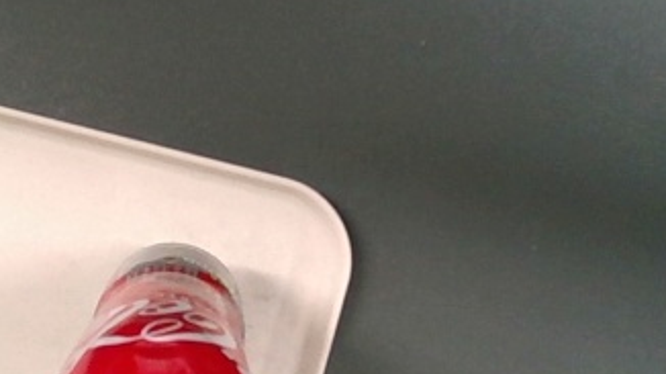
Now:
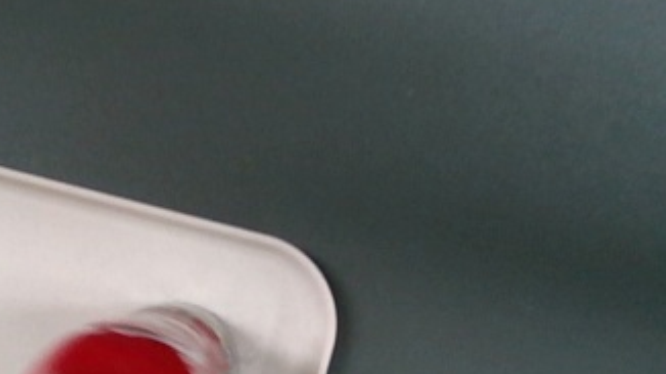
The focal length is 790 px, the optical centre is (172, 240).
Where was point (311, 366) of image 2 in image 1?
[326, 303]
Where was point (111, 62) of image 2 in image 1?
[136, 12]
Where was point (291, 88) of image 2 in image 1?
[309, 38]
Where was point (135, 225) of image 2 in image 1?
[160, 170]
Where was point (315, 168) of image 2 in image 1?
[332, 114]
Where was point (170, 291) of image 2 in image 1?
[194, 233]
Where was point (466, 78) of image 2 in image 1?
[477, 27]
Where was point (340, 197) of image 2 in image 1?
[355, 142]
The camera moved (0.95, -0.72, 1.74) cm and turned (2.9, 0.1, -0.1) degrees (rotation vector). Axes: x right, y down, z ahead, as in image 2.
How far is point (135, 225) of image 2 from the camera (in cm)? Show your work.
Same point in image 1: (160, 170)
Lens distortion: small
With the camera's turn undone = (160, 170) rotated by (-2.9, -0.1, 0.1) degrees = (159, 210)
Shift in x = 159 - 135 = 24 px
Pixels from centre = 159 - 172 = -13 px
Depth = (focal length * move right - pixels from centre * move ahead) / shift = (790 * 0.95 - (-13) * 1.74) / 24 = (750.5 - (-22.62)) / 24 = 773.12 / 24 = 32.2 cm
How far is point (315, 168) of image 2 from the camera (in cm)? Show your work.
Same point in image 1: (332, 114)
Lens distortion: small
With the camera's turn undone = (332, 114) rotated by (-2.9, -0.1, 0.1) degrees = (330, 155)
Shift in x = 330 - 315 = 15 px
Pixels from centre = 330 - 172 = 158 px
Depth = (focal length * move right - pixels from centre * move ahead) / shift = (790 * 0.95 - 158 * 1.74) / 15 = (750.5 - 274.92) / 15 = 475.58 / 15 = 31.7 cm
